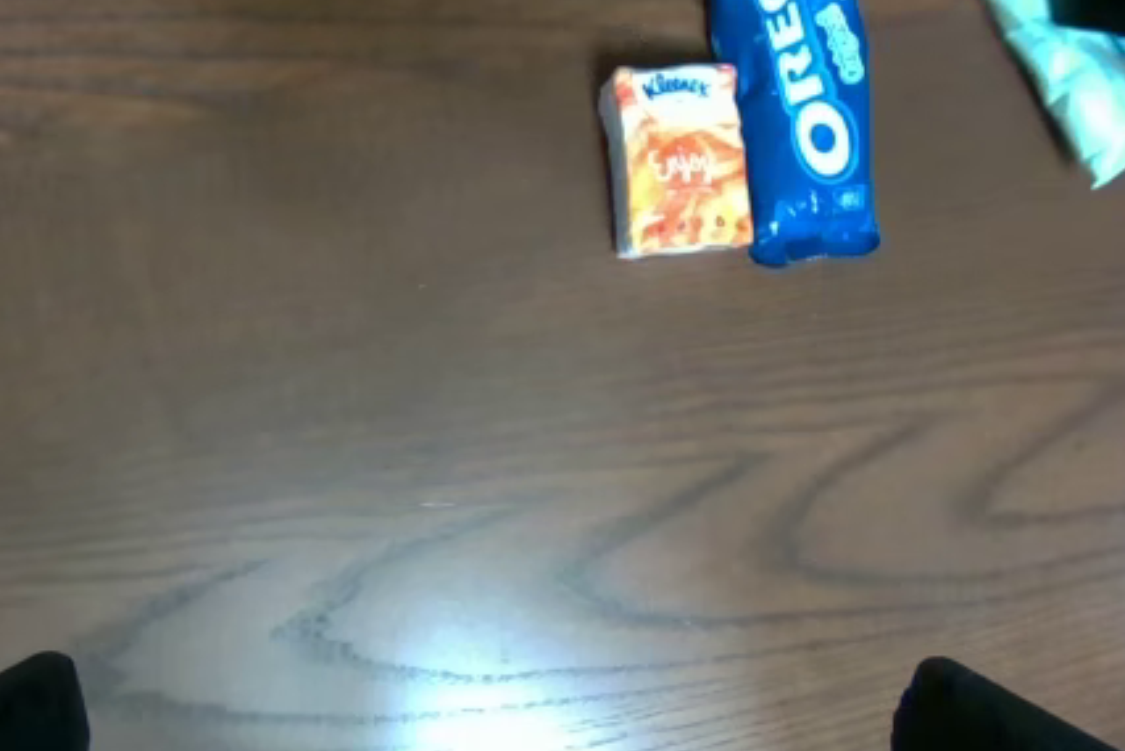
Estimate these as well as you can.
To grasp the orange packet at 670,106, the gripper must open about 0.05 meters.
The pale green packet at 1121,85 has a depth from the camera of 0.38 meters.
